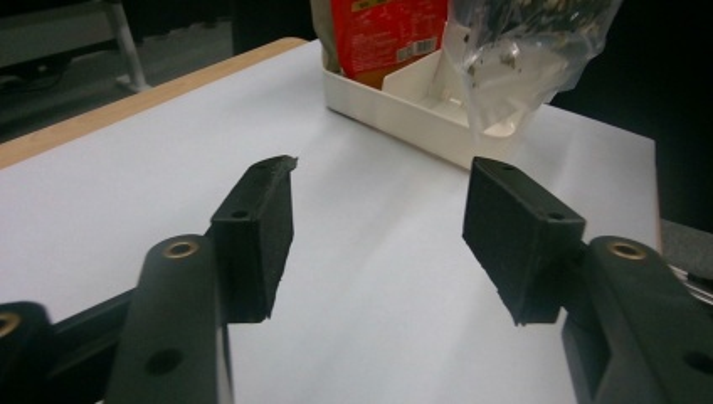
Q: Estimate how far from the lens the red packet seen at (x=382, y=39) is. [centimeters] Round it.
A: around 38 centimetres
Q: Estimate how far from the lens the surface at (x=399, y=238) is. [centimeters] Round it.
A: around 29 centimetres
Q: Estimate how far from the lens the surface at (x=517, y=186) is. [centimeters] Round it.
A: around 9 centimetres
